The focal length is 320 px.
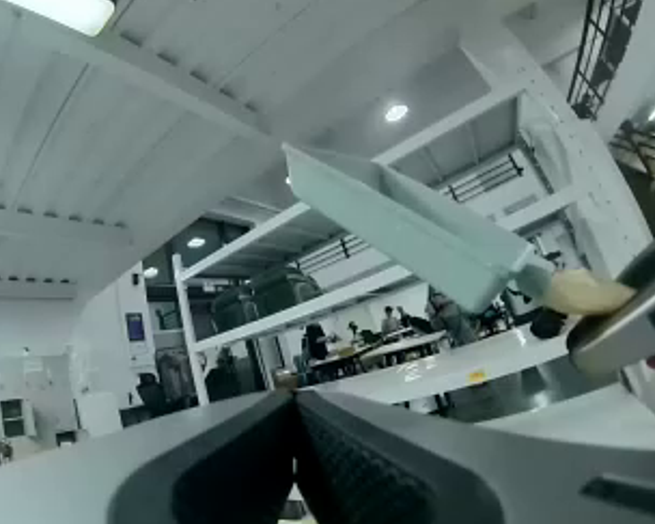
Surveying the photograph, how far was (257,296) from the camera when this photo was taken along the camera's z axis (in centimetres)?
170.3

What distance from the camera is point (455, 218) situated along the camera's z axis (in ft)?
1.09

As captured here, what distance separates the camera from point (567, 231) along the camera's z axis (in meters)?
1.40

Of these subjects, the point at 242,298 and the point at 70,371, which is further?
the point at 70,371

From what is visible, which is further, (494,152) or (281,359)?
(281,359)

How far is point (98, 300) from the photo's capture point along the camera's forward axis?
13.223 feet

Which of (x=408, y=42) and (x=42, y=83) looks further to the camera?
(x=408, y=42)

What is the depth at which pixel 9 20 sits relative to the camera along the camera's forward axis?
802mm

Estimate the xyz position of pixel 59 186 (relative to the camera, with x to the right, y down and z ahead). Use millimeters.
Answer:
(-2098, -570, 2003)

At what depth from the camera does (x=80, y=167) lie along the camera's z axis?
1.92 metres

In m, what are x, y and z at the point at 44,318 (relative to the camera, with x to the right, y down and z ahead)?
(-3.615, 0.810, 3.276)

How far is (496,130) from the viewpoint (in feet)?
4.41

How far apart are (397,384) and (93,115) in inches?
86.70

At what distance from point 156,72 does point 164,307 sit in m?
4.63

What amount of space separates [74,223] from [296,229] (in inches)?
90.93

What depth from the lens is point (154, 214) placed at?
2.80 m

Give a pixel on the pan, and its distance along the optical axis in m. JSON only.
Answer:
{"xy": [416, 223], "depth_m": 0.196}

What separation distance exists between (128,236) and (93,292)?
1.59 metres
